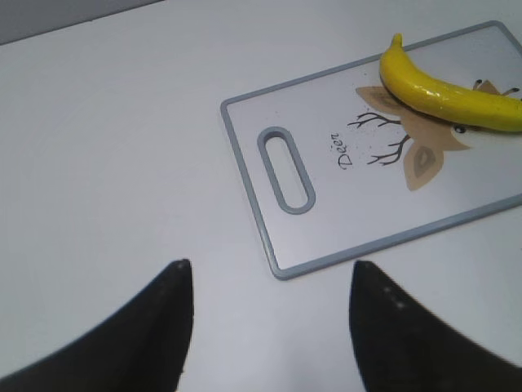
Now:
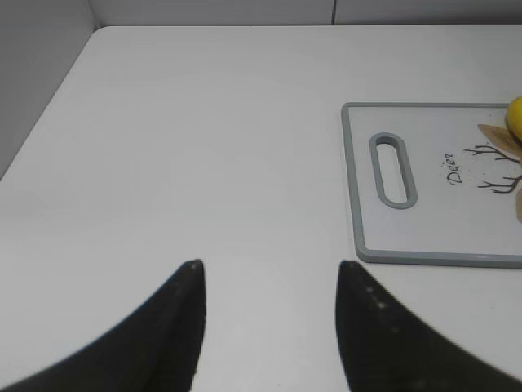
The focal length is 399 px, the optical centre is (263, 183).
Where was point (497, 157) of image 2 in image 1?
[379, 123]
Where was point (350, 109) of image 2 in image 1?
[229, 109]
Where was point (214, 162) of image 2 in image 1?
[104, 217]
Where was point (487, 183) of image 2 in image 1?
[375, 156]
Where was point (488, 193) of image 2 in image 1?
[378, 168]
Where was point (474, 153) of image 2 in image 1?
[358, 126]
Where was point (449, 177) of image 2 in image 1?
[340, 161]
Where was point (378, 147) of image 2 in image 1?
[267, 145]
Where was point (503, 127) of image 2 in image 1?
[379, 85]
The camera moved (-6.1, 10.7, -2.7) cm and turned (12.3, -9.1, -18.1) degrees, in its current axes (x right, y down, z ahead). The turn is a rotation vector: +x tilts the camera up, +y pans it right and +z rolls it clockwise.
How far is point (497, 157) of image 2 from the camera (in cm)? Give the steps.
In image 1: (379, 123)
Lens distortion: small
With the camera's turn undone = (379, 123) rotated by (-12.3, 9.1, 18.1) degrees = (451, 259)
Shift in y = 259 - 157 = 102 px
Pixels from centre = 259 - 183 = 76 px
Depth = (focal length * move down - pixels from centre * move ahead) / shift = (399 * 10.7 - 76 * (-2.7)) / 102 = (4269.3 - (-205.2)) / 102 = 4474.5 / 102 = 43.9 cm
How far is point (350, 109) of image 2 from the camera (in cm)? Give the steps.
In image 1: (229, 109)
Lens distortion: small
With the camera's turn undone = (229, 109) rotated by (-12.3, 9.1, 18.1) degrees = (303, 197)
Shift in y = 197 - 109 = 88 px
Pixels from centre = 197 - 183 = 14 px
Depth = (focal length * move down - pixels from centre * move ahead) / shift = (399 * 10.7 - 14 * (-2.7)) / 88 = (4269.3 - (-37.8)) / 88 = 4307.1 / 88 = 48.9 cm
